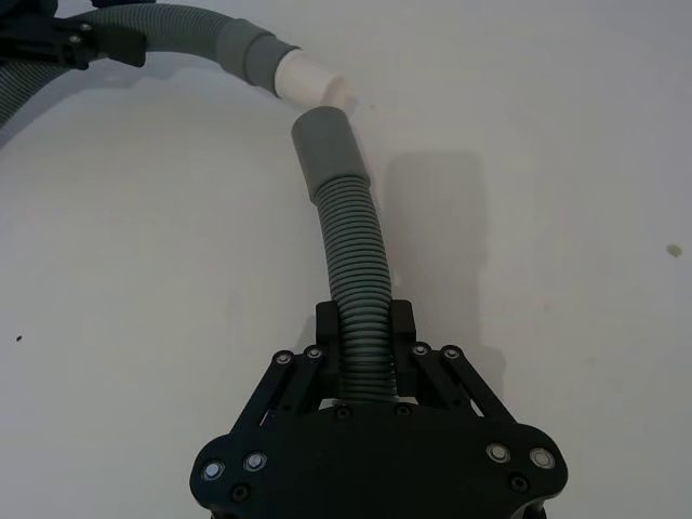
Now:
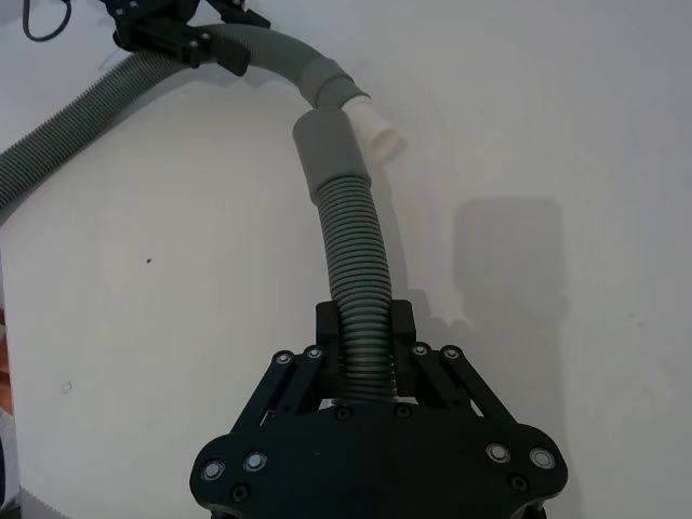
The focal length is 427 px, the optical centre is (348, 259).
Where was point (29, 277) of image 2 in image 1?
out of view
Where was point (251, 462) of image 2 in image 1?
on the gripper
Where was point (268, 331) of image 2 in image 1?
[163, 401]
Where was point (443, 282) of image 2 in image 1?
hidden
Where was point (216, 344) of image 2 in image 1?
[103, 428]
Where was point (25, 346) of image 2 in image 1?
out of view
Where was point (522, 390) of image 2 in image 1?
hidden
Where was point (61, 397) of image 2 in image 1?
out of view
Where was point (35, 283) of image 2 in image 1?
out of view
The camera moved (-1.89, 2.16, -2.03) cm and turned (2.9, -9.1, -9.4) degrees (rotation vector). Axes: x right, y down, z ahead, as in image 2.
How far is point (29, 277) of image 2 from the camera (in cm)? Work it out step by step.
In image 1: out of view, so can't triangulate
Depth ≈ 23.8 cm
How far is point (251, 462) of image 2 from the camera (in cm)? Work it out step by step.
In image 1: it moves with the camera, so can't triangulate
Depth ≈ 9.7 cm
